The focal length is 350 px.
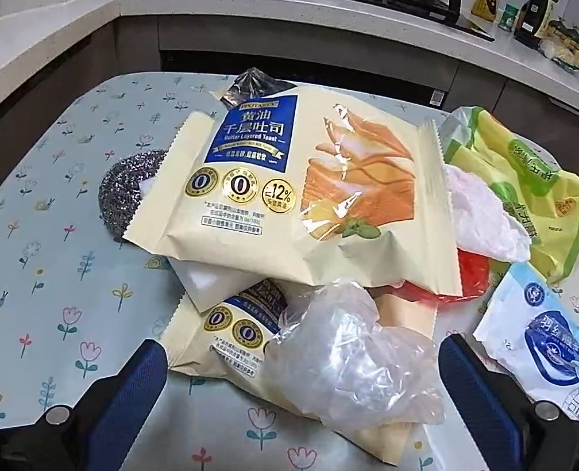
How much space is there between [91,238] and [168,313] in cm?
9.4

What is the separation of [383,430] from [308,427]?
0.133 feet

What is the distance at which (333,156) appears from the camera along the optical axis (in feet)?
0.54

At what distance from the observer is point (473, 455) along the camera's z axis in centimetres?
16.1

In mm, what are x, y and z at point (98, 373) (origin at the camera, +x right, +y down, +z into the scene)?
(-113, 81, 176)

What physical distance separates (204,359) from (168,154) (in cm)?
10.0

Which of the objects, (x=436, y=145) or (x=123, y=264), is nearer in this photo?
(x=436, y=145)

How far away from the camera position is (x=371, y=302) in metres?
0.14

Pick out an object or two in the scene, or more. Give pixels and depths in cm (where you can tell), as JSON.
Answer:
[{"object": "cream toast bag", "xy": [299, 187], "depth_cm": 15.3}, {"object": "steel scouring ball", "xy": [121, 198], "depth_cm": 22.4}, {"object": "red wrapper", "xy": [466, 279]}, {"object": "yellow-green bag", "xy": [529, 187], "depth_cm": 23.6}, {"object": "flowered table", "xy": [12, 325], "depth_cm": 18.3}, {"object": "kitchen counter", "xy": [12, 54]}]

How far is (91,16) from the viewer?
445 millimetres

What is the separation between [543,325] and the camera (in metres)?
0.21

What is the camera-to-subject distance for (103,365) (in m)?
0.18

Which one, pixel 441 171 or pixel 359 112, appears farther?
pixel 359 112

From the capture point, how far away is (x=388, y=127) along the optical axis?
0.566ft

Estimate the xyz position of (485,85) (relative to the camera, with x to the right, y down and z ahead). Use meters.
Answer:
(0.407, -0.316, 0.612)

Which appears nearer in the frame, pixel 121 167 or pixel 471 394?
pixel 471 394

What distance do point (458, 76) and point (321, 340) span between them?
2.258 feet

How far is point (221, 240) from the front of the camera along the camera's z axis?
0.14 m
